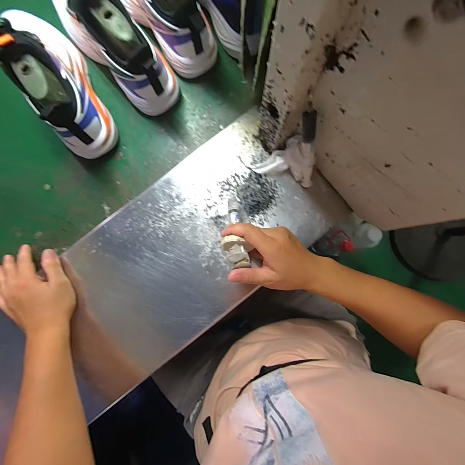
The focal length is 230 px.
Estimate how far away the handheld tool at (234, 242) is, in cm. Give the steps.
Edge pixels: (229, 198), (247, 267)
Real size across the view ≈ 10.1 cm
Size in pixels = √((247 - 229)² + (267 - 198)²) = 71 px
Depth = focal length · real size / size in pixels = 230 · 10.1 / 71 = 32.7 cm
